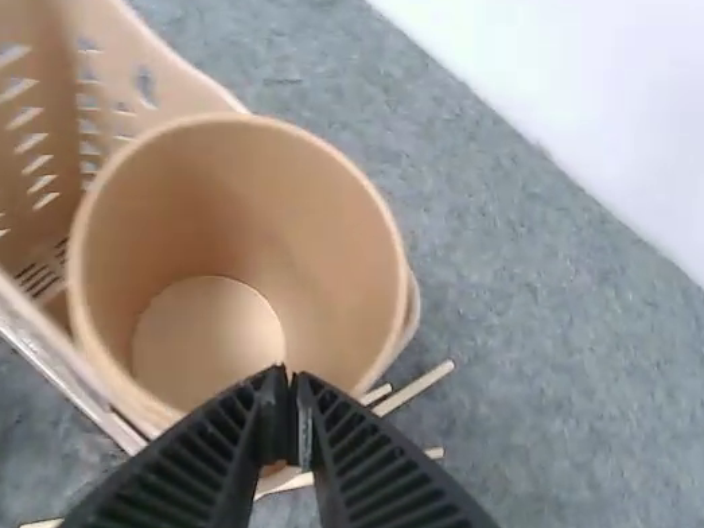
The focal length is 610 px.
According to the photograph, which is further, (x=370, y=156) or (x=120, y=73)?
(x=370, y=156)

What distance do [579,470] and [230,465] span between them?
29.7 cm

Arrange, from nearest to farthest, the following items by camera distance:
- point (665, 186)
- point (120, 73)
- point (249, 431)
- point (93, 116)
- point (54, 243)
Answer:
point (249, 431) → point (120, 73) → point (93, 116) → point (54, 243) → point (665, 186)

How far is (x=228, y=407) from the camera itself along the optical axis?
4.55 inches

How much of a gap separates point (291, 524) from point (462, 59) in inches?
12.33

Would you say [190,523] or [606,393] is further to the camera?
[606,393]

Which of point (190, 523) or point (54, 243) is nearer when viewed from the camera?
point (190, 523)

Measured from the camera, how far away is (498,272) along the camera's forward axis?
1.228 feet

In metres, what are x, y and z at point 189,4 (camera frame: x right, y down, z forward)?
(-0.099, -0.158, 0.375)

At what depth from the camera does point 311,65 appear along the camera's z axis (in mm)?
385

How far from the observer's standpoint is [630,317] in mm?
398

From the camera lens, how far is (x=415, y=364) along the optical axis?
0.332 metres

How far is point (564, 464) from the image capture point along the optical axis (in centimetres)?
34.1

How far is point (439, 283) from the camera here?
357mm

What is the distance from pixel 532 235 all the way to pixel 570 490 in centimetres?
15.6

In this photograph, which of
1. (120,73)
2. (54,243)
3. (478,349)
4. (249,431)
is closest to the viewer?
(249,431)

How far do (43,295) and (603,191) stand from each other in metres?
0.361

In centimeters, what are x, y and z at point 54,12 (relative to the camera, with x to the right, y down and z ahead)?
(-9.5, -8.0, 19.4)

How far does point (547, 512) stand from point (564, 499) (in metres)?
0.014

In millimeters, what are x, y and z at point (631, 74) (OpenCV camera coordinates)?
(169, -114, 377)

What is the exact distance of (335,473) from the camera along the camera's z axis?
0.099 m

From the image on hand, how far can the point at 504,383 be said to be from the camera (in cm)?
34.7

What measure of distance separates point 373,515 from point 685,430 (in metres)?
0.361
